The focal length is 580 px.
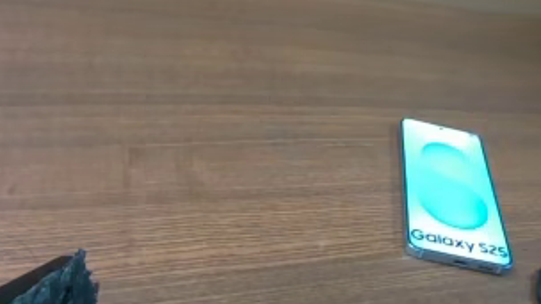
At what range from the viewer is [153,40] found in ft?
1.627

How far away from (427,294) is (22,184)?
0.231 m

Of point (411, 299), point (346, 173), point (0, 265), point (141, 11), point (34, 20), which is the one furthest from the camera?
point (141, 11)

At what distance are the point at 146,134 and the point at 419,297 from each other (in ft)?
0.659

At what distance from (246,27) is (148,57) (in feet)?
0.368

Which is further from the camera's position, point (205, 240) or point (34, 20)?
point (34, 20)

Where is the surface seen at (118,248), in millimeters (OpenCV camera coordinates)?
(-75, 48, 319)

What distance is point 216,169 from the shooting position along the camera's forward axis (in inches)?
14.95

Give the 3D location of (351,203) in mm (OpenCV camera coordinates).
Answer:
(53, 33, 374)

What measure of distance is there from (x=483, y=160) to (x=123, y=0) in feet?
1.137

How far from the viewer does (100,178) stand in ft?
1.172

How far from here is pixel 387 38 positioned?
1.935 ft

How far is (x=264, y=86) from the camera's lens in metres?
0.468

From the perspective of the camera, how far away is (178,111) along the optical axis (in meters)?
0.422

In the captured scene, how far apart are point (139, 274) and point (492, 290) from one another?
0.197 meters

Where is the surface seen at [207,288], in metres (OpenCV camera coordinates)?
(-0.030, 0.068, 0.308)

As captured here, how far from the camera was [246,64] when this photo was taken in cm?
49.1

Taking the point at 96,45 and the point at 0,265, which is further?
the point at 96,45

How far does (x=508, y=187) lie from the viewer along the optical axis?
0.419 meters

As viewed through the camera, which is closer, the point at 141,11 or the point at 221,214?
the point at 221,214

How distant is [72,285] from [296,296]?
225mm

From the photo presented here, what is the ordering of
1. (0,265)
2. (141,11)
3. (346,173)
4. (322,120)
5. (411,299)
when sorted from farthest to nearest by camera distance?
(141,11), (322,120), (346,173), (411,299), (0,265)

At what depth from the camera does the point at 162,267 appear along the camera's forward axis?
0.313 m
